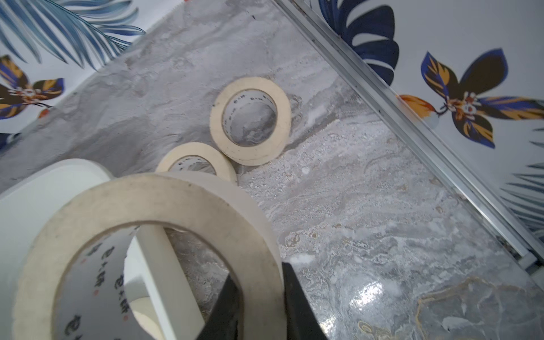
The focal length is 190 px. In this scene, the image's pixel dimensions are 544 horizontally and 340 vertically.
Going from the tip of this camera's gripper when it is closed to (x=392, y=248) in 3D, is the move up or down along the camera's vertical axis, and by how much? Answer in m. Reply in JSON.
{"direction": "down", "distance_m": 0.048}

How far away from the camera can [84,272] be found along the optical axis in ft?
0.284

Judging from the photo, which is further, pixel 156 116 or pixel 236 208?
pixel 156 116

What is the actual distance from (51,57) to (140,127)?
0.688 feet

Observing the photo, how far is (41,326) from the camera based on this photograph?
0.077 meters

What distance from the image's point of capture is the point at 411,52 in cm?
26.1

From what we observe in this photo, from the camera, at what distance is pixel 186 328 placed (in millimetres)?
207

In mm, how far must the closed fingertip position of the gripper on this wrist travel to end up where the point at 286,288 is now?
22

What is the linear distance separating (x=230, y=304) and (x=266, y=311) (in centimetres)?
1.6

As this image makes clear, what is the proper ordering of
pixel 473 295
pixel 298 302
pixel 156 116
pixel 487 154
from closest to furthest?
pixel 298 302, pixel 473 295, pixel 487 154, pixel 156 116

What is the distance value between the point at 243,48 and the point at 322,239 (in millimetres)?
319

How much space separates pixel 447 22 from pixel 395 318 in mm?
324

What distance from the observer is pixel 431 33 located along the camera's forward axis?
229mm

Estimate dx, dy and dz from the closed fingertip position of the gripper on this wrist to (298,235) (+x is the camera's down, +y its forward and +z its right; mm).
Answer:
(38, 169, 49)

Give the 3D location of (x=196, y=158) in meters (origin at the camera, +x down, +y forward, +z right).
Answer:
(-0.011, 0.288, -0.100)

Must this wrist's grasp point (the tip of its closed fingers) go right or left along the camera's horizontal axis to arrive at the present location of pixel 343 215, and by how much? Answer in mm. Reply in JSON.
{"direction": "right", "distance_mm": 110}

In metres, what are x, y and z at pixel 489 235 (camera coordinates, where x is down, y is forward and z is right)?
(0.079, 0.231, 0.274)

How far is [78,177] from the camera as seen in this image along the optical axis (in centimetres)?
25.7

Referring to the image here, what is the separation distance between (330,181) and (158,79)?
1.132 ft

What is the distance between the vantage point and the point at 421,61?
0.257m

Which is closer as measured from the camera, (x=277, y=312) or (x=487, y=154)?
(x=277, y=312)

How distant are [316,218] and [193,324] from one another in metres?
0.193

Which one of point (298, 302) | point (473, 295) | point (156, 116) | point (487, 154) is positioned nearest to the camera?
point (298, 302)

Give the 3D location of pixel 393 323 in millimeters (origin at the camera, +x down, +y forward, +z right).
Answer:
(178, 231, 159)

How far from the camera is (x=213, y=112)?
0.916 feet

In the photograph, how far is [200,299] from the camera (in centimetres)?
26.7

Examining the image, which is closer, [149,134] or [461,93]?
[461,93]
